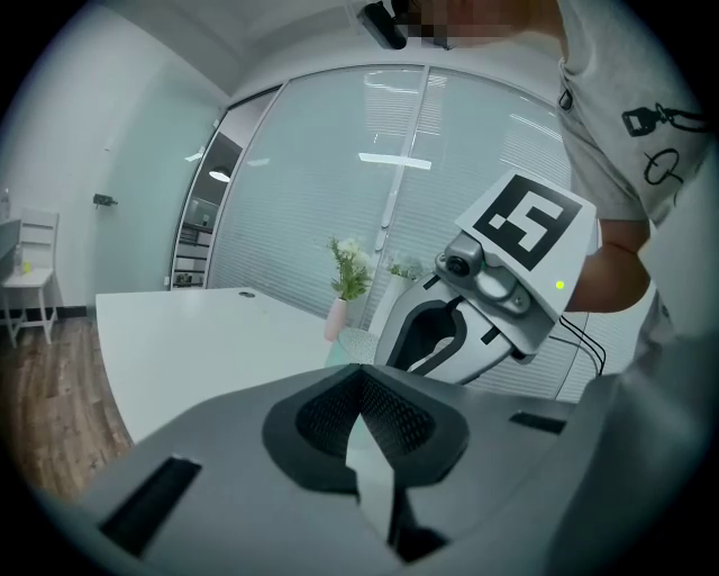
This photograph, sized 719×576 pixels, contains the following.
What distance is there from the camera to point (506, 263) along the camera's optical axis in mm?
82

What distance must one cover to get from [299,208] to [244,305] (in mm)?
516

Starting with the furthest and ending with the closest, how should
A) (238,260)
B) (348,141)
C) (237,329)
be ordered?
1. (238,260)
2. (348,141)
3. (237,329)

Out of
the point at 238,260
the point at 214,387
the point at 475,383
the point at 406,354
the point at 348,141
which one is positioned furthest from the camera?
the point at 238,260

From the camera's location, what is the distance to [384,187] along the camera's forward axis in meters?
0.66

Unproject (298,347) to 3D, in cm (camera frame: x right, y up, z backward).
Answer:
(-15.7, -15.8, -40.7)

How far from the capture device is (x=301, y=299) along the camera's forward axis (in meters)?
0.76

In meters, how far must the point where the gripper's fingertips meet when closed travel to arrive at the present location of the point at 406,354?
0.04

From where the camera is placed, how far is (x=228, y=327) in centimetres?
36.3

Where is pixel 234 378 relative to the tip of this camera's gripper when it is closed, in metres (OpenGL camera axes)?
(-0.225, -0.108, -0.123)

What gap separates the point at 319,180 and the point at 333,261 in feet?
1.36

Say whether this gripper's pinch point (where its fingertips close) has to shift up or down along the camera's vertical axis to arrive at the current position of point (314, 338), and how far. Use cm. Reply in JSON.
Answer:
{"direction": "down", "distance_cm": 10.1}

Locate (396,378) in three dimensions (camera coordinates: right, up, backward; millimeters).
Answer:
(19, -49, -82)

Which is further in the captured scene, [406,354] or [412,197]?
[412,197]

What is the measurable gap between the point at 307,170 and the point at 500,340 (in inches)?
38.58

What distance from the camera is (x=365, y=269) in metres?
0.51

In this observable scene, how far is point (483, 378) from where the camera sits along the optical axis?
527 mm

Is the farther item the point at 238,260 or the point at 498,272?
the point at 238,260

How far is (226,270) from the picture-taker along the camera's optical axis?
2.963ft

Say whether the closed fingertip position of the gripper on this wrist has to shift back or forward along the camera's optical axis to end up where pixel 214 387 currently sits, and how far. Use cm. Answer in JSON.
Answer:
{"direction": "forward", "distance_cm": 8.4}

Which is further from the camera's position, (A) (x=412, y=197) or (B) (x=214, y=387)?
(A) (x=412, y=197)

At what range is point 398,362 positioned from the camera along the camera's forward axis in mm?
133

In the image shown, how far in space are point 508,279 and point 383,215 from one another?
635 mm

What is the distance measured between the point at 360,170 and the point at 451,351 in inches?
32.03

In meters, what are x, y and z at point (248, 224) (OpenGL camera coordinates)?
(-0.638, 0.353, -0.850)

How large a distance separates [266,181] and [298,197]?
0.29 meters

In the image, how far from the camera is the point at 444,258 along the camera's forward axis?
0.12 metres
